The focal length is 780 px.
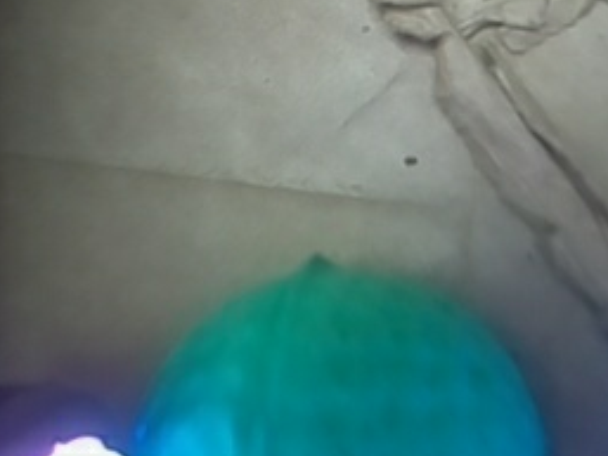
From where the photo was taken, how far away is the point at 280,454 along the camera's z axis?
0.240 feet

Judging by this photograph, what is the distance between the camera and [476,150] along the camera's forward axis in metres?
0.096

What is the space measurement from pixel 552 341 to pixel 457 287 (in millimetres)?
14

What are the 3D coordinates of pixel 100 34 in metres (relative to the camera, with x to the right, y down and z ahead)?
(-0.027, -0.025, 0.103)

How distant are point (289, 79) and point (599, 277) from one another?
4.6 centimetres

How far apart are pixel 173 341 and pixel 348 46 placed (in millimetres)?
45

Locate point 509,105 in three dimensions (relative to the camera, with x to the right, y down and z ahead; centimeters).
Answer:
(2.5, -1.5, 9.5)

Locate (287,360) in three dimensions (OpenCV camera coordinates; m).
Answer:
(-0.002, 0.013, 0.076)

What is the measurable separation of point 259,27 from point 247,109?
0.011m

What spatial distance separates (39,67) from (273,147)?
0.108 feet

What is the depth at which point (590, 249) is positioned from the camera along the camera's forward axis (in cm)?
9.4

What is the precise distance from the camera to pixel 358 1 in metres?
0.097

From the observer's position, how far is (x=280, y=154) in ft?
0.334

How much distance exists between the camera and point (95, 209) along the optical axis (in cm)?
10.7

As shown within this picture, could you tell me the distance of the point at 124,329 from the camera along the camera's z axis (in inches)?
4.24

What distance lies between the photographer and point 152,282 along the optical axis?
0.106 m

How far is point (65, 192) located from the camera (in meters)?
0.107

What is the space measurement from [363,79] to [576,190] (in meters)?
0.030
